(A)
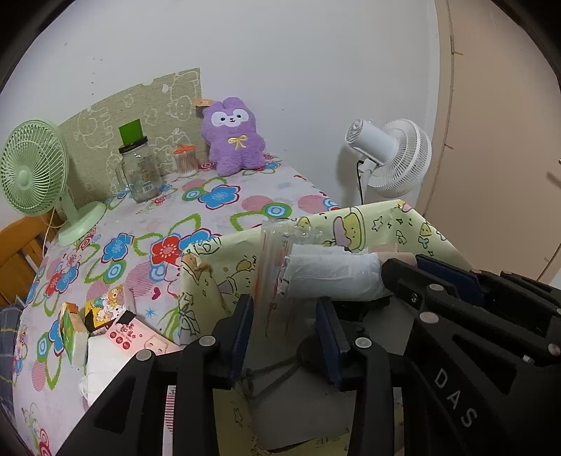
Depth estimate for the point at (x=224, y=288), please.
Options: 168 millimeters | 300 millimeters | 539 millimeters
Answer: 168 millimeters
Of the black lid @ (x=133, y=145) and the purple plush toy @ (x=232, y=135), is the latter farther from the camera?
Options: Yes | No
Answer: Yes
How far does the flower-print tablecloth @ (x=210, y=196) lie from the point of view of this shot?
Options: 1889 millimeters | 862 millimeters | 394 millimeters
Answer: 394 millimeters
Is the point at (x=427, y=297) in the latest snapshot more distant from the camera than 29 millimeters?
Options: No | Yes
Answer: Yes
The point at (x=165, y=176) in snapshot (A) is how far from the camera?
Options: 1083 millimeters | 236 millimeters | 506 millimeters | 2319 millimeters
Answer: 506 millimeters
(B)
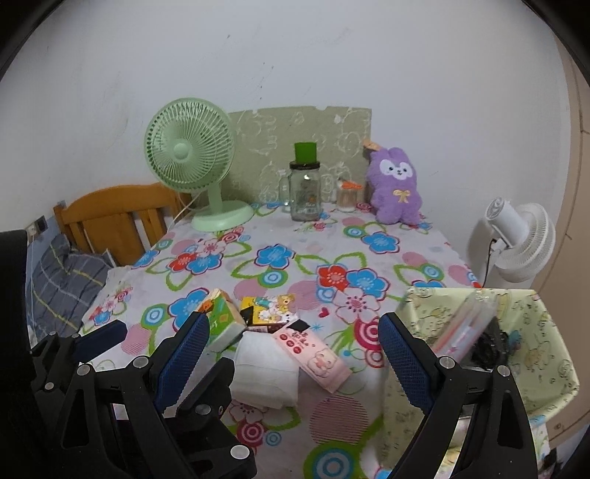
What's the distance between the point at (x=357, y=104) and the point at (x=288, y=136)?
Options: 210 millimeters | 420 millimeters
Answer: 210 millimeters
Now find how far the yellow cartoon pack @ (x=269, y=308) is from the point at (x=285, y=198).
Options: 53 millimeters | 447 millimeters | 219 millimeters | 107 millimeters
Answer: 447 millimeters
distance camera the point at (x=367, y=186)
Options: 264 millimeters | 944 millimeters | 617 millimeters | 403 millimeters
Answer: 617 millimeters
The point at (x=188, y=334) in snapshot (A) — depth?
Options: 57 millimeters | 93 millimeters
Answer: 93 millimeters
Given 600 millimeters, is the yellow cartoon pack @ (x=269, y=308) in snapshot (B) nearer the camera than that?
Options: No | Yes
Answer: Yes
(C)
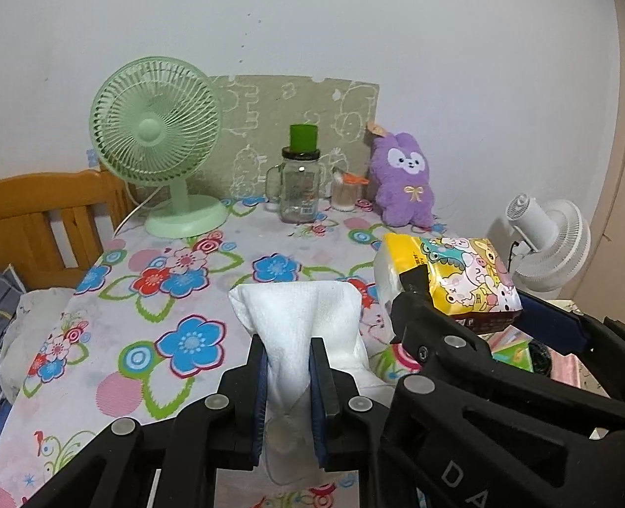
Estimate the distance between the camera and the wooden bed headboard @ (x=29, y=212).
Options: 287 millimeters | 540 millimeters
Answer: 540 millimeters
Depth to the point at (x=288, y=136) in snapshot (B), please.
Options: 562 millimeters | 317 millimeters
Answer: 562 millimeters
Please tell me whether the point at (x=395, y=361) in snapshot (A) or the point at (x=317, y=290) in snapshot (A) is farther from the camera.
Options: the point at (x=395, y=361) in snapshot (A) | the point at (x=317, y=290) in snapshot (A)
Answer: the point at (x=317, y=290) in snapshot (A)
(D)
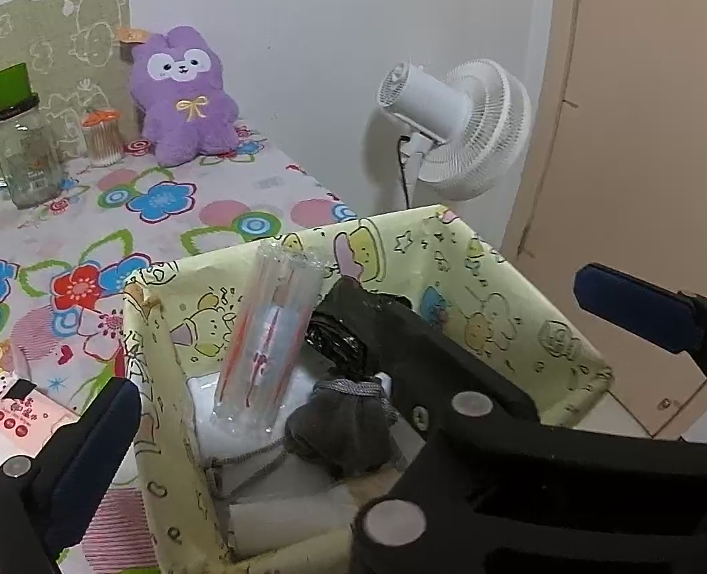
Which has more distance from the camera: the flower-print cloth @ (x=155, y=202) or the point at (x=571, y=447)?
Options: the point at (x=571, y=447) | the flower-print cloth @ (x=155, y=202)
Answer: the flower-print cloth @ (x=155, y=202)
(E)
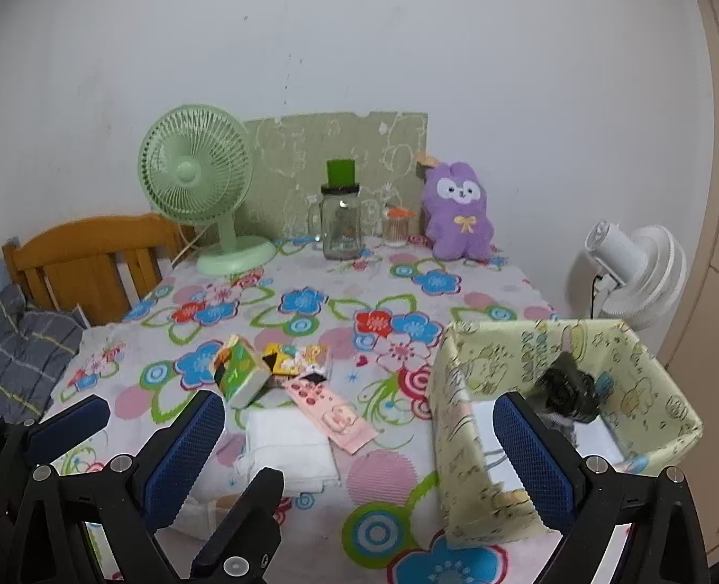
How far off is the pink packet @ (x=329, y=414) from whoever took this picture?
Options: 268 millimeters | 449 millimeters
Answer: 268 millimeters
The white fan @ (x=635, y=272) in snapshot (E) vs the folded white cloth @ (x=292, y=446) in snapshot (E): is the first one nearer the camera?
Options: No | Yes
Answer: No
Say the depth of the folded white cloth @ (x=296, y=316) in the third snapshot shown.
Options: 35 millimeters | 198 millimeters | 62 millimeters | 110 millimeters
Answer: 110 millimeters
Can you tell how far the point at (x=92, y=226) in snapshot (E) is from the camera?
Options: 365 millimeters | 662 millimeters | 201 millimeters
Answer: 662 millimeters
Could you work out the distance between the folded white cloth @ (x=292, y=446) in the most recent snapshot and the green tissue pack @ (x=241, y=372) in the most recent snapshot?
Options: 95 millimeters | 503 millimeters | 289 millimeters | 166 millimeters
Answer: 95 millimeters
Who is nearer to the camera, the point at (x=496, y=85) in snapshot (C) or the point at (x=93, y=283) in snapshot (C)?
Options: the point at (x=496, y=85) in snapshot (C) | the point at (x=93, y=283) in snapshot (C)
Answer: the point at (x=93, y=283) in snapshot (C)
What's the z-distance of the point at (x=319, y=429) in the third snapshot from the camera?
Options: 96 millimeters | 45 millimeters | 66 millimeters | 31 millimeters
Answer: 66 millimeters
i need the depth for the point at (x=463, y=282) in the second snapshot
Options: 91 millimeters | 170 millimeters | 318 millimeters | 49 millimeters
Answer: 318 millimeters
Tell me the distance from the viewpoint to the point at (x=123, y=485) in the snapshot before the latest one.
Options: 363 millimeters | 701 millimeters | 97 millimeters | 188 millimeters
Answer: 188 millimeters
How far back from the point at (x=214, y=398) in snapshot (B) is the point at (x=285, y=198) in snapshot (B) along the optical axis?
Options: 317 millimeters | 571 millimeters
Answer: 571 millimeters
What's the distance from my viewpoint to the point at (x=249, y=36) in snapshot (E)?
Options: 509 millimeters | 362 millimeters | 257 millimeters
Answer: 509 millimeters
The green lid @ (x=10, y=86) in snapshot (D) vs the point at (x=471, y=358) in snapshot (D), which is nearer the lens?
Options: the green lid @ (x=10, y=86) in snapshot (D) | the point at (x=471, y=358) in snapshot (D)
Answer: the point at (x=471, y=358) in snapshot (D)
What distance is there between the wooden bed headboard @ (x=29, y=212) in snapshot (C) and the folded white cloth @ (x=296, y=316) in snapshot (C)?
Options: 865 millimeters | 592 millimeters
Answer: 865 millimeters
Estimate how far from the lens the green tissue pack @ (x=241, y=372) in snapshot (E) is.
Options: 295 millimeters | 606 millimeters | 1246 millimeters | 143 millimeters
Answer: 295 millimeters
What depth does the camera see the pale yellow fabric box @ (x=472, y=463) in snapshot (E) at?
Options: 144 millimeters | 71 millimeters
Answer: 144 millimeters
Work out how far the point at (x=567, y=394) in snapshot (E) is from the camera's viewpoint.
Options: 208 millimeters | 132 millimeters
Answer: 208 millimeters
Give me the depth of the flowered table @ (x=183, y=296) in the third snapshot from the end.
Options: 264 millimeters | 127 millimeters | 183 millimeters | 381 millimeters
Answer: 381 millimeters
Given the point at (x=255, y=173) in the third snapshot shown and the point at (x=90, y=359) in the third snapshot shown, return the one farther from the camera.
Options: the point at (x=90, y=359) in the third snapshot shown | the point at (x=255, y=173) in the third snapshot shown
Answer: the point at (x=255, y=173) in the third snapshot shown
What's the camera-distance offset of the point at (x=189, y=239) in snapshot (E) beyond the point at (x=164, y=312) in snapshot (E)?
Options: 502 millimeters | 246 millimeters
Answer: 246 millimeters
